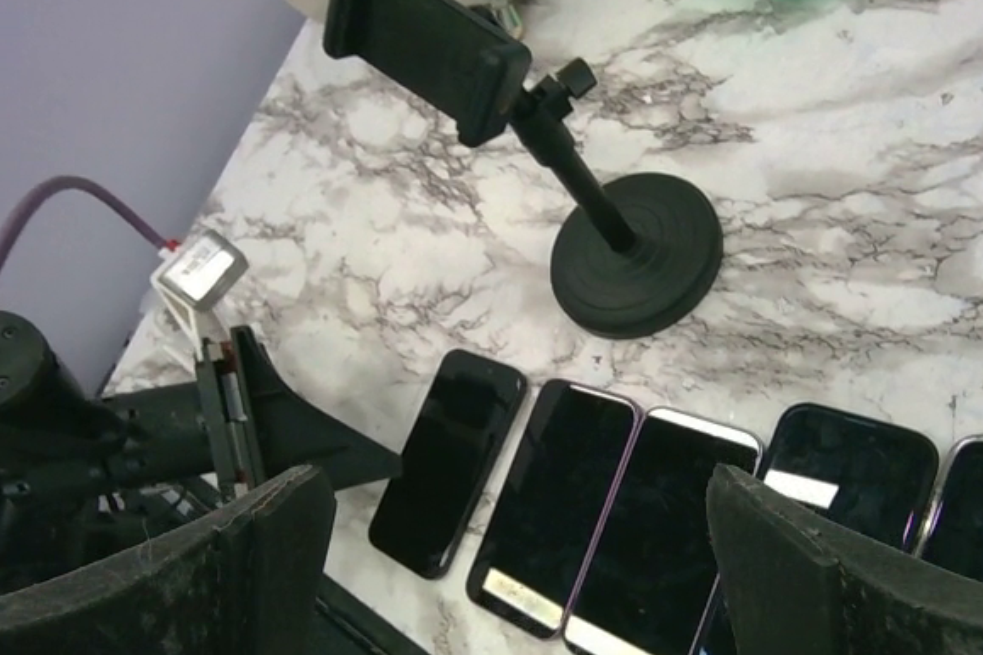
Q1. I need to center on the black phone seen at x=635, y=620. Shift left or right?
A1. Going by the photo, right.

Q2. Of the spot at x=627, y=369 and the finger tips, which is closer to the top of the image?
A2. The spot at x=627, y=369 is closer to the top edge than the finger tips.

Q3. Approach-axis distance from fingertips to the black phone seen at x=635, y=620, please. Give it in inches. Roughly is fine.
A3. It's 2 inches.

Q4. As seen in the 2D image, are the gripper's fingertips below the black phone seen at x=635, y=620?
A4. No.

